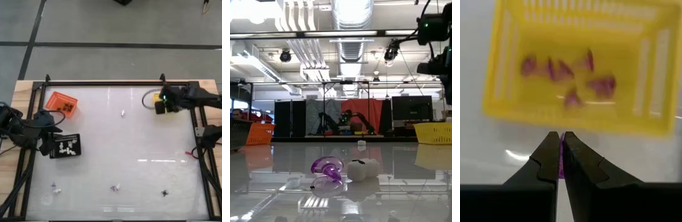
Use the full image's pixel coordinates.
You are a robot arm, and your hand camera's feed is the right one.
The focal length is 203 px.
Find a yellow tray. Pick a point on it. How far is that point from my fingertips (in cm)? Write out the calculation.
Where the fingertips would meet: pixel (563, 145), depth ~ 10.9 cm
Yellow tray: pixel (658, 80), depth ~ 17.8 cm
Ahead = object depth - fingertip depth = 17.8 - 10.9 = 6.9 cm
Right of the fingertips ~ 9.1 cm
Down from the fingertips ~ -4.6 cm
Total distance = sqrt(ahead**2 + right**2 + down**2) = sqrt(6.9**2 + 9.1**2 + (-4.6)**2) = 12.3 cm
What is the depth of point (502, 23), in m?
0.17
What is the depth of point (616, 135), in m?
0.22
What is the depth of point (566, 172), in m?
0.09
